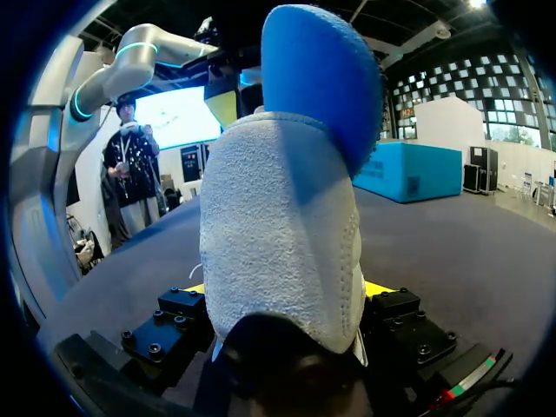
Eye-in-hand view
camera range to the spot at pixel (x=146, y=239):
29.5 centimetres
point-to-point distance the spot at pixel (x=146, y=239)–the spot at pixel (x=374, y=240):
42.4 centimetres
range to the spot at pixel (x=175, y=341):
4.3 centimetres
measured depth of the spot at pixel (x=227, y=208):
5.4 centimetres
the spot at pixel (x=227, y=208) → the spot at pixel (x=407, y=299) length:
8.4 centimetres
